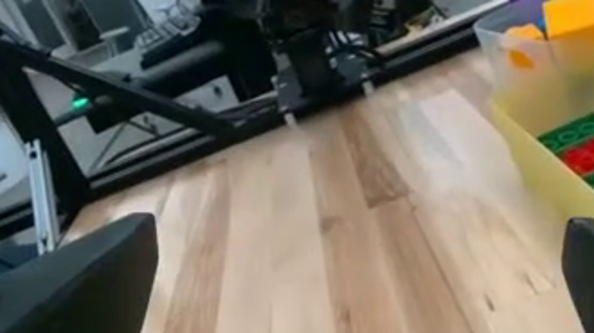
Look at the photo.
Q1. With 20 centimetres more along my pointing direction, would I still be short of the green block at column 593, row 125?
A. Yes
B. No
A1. A. Yes

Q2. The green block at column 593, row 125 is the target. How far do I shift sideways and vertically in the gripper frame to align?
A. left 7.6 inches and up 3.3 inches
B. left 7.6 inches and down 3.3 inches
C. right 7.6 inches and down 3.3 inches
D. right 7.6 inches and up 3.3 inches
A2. C. right 7.6 inches and down 3.3 inches

